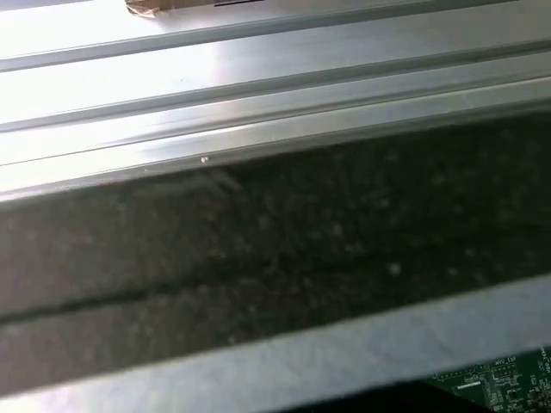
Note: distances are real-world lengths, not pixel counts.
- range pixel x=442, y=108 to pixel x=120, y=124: 7.9 inches
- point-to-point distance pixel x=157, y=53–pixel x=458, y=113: 7.6 inches
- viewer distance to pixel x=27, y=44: 8.1 inches
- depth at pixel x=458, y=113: 8.6 inches
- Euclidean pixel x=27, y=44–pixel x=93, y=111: 2.3 inches
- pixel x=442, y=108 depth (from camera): 8.5 inches
